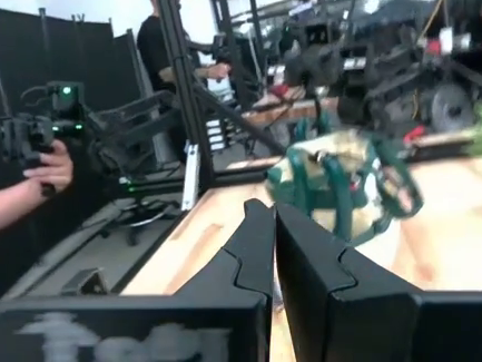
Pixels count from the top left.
the bag at (343, 193) from gripper fingertips = 0.189 meters.
